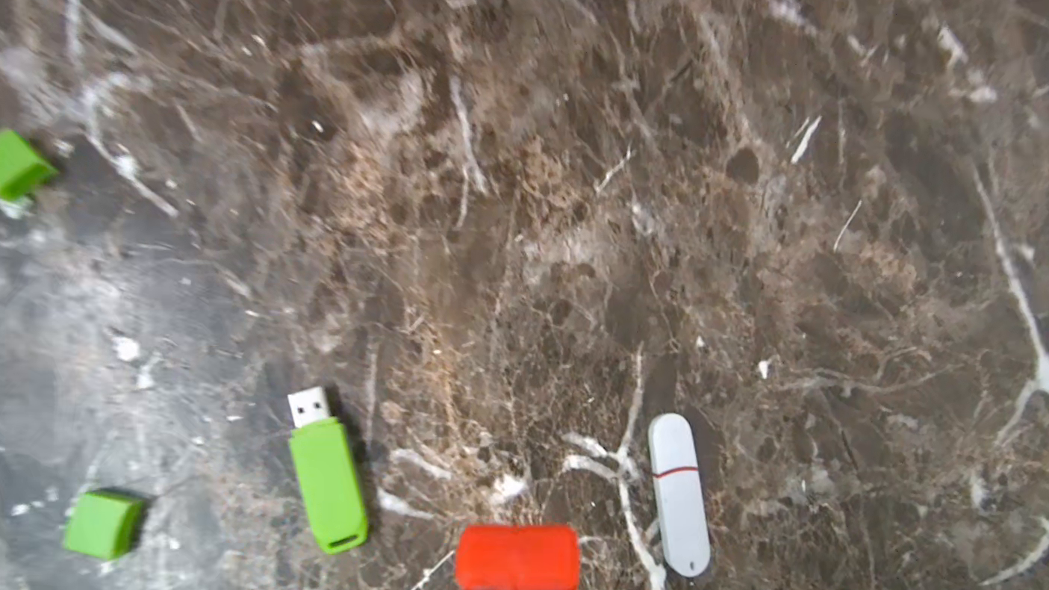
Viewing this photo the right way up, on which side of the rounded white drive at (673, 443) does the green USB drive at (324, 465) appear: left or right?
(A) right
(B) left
(B)
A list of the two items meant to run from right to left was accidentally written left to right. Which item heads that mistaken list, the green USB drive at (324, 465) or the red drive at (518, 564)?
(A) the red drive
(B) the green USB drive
(B)
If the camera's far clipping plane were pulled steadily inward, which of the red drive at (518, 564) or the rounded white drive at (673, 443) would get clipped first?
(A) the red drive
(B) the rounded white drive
(B)
